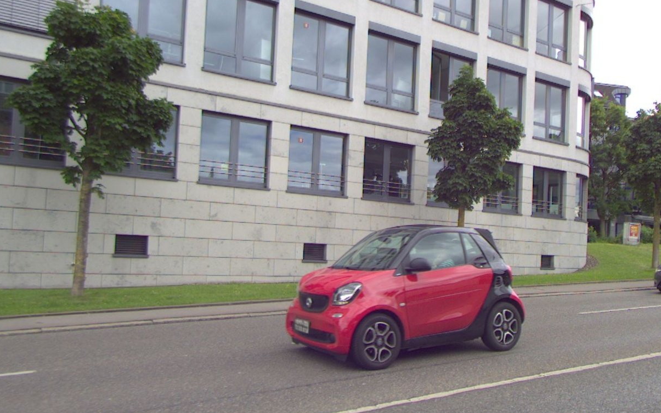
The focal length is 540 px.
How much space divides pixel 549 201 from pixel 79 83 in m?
22.4

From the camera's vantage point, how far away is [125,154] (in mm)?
12377

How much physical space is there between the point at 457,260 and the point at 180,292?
7.85 metres

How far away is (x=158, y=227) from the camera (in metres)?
15.0

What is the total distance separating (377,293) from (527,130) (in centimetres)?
1751

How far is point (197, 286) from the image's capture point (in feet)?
44.3

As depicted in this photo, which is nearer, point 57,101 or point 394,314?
point 394,314

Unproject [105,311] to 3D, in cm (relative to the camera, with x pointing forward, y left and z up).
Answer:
(1011, 412, -185)

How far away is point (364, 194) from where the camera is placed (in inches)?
721

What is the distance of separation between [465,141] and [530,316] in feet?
33.1

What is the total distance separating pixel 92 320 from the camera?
30.1 ft

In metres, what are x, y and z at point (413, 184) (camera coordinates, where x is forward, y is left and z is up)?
(19.03, -2.95, 0.76)

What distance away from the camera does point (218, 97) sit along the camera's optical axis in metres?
15.9

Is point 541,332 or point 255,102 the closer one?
point 541,332

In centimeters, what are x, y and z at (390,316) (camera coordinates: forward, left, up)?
(612, -69, -121)

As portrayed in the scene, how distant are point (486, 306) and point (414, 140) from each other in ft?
43.2

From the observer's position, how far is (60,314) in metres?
9.78

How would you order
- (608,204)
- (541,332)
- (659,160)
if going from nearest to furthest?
1. (541,332)
2. (659,160)
3. (608,204)

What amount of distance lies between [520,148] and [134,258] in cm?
1512

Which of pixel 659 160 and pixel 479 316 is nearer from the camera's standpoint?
pixel 479 316

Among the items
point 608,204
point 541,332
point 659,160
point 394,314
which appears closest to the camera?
point 394,314

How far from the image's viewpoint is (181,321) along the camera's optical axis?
9363 mm

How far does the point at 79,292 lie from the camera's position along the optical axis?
11849mm
